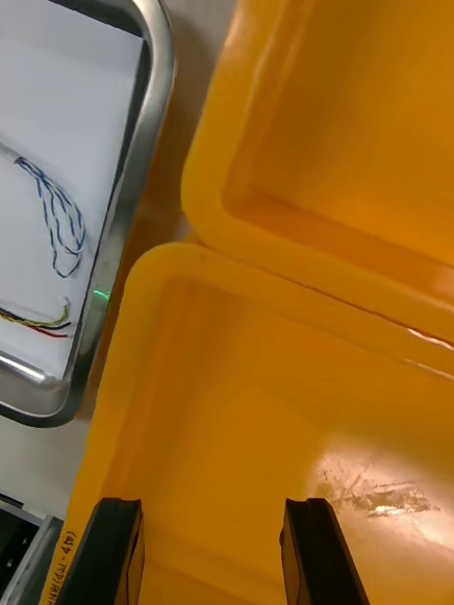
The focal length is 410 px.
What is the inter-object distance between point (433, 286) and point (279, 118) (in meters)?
0.109

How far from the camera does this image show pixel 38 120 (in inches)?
8.71

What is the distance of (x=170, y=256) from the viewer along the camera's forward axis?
0.169 m

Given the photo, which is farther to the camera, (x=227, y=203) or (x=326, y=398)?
(x=326, y=398)

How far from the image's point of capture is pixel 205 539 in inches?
12.31

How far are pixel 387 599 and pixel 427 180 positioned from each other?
301 mm

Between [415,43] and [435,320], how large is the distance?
0.125 metres

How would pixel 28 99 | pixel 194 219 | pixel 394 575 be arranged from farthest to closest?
pixel 394 575 → pixel 28 99 → pixel 194 219

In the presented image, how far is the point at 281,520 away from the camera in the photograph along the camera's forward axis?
29.3 cm

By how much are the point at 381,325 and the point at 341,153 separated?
0.303 feet

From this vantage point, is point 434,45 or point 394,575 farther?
point 394,575

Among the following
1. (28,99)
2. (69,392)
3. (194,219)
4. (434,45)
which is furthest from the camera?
(69,392)

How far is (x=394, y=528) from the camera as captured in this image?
280mm

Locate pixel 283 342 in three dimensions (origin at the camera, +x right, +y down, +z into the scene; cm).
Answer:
(3.4, 2.4, 24.6)

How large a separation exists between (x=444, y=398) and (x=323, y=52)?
198 mm

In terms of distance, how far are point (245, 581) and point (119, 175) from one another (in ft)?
1.040

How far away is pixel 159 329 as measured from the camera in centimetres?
19.3

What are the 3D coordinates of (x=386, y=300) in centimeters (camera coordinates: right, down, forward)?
(6.3, -0.1, 16.3)

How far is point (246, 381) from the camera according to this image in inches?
10.21

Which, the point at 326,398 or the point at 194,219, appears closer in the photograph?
the point at 194,219

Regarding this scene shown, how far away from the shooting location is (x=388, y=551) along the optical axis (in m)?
0.288

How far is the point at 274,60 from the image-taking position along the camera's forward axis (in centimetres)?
14.5

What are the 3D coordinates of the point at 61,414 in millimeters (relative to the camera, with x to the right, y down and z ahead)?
(-104, 71, 254)
